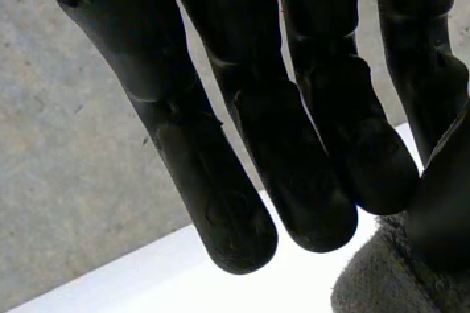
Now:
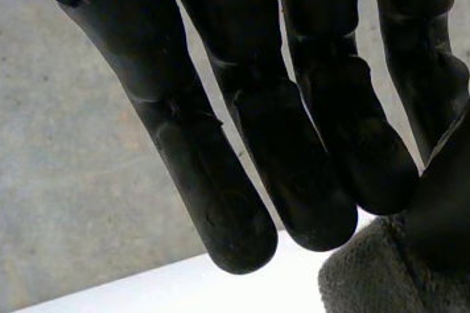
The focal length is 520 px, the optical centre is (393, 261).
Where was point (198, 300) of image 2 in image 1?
[118, 302]
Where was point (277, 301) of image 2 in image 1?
[200, 288]
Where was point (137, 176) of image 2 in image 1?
[32, 181]
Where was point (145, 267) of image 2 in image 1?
[64, 279]
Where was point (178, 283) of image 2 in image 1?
[98, 289]
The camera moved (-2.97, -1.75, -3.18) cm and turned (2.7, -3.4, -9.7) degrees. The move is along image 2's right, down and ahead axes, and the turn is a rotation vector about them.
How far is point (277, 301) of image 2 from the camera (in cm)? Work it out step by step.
Match in image 1: (200, 288)
Lens distortion: small
Corrected for the turn = (200, 288) rotated by (-2.7, 3.4, 9.7) degrees = (230, 282)
Shift in x = 230 - 277 = -47 px
Pixels from centre = 230 - 393 = -163 px
Depth = (focal length · move right - pixels from centre · move ahead) / shift = (520 · (-2.97) - (-163) · (-3.18)) / (-47) = (-1544.4 - 518.34) / (-47) = -2062.74 / (-47) = 43.9 cm
